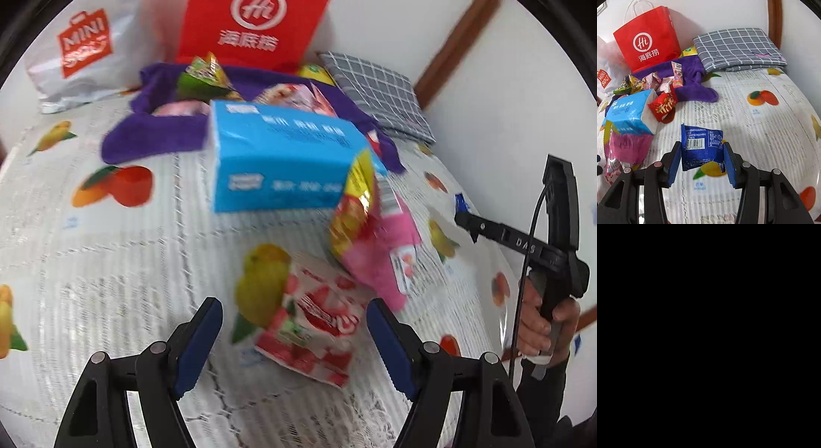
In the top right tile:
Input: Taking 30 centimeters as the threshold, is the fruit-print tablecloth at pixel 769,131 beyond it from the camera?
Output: no
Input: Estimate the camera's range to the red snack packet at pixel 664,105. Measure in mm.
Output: 197
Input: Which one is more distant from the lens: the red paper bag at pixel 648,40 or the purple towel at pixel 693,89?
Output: red paper bag
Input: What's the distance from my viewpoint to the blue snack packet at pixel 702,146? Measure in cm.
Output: 10.8
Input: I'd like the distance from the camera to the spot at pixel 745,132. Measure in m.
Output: 0.176
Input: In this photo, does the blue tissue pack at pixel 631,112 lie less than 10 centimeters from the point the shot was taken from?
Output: no
